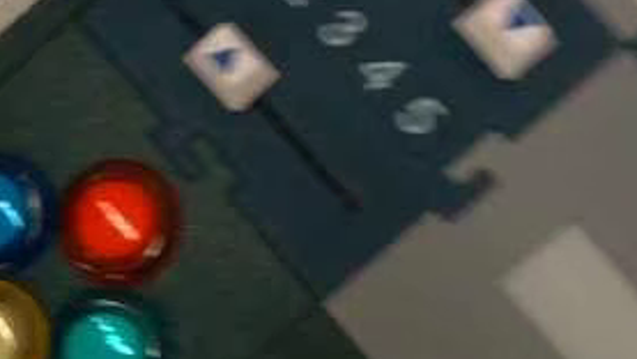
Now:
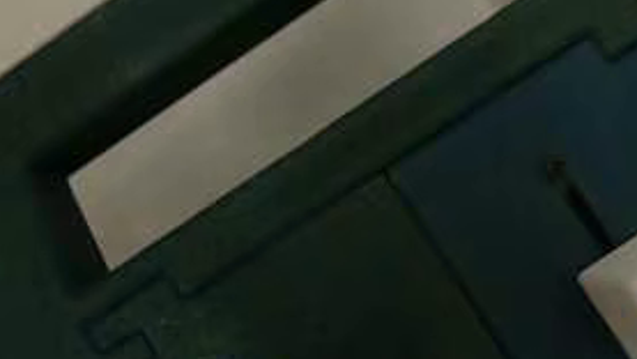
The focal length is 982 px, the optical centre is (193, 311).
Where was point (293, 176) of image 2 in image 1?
[24, 28]
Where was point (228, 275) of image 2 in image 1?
out of view
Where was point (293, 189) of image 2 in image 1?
[25, 36]
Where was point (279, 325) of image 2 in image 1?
[26, 117]
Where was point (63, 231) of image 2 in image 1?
out of view
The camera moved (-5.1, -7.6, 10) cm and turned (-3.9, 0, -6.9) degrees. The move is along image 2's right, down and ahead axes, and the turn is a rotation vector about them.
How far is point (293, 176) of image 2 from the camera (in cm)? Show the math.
Match in image 1: (24, 28)
Lens distortion: small
Corrected for the turn = (24, 28) rotated by (3.9, 0, 6.9) degrees = (60, -65)
Shift in y = -65 − 176 = -241 px
Pixels from centre = -65 − 311 = -376 px
Depth = (focal length × move down − pixels from centre × move ahead) / shift = (982 × (-7.6) − (-376) × 10) / (-241) = (-7463.2 − (-3760)) / (-241) = -3703.2 / (-241) = 15.4 cm
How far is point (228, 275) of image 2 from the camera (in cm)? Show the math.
Match in image 1: out of view, so can't triangulate
Depth ≈ 15.6 cm
